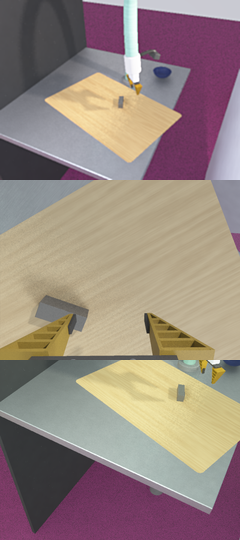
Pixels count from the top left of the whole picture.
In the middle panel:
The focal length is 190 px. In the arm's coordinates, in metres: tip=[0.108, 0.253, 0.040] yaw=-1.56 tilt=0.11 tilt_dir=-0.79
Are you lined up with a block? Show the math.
Block: at (60, 309)
Spot straight below the gripper: (109, 280)
Offset right in the image: about -0.068 m
Offset up in the image: about -0.031 m
Image right, in the arm's axes = (cos(yaw), sin(yaw)) = (cos(-1.56), sin(-1.56)) = (0.011, -1.000)
Image up, in the arm's axes = (-sin(yaw), cos(yaw)) = (1.000, 0.011)
Move = offset right * image right + offset up * image up = -0.068 * (0.011, -1.000) + (-0.031) * (1.000, 0.011) = (-0.032, 0.068) m
New position = tip + move = (0.108, 0.253) + (-0.032, 0.068) = (0.076, 0.321) m
Length of the move = sqrt((-0.032)^2 + 0.068^2) = 0.075 m
Lined up (within 0.02 m)? 0.075 >= 0.02, so no
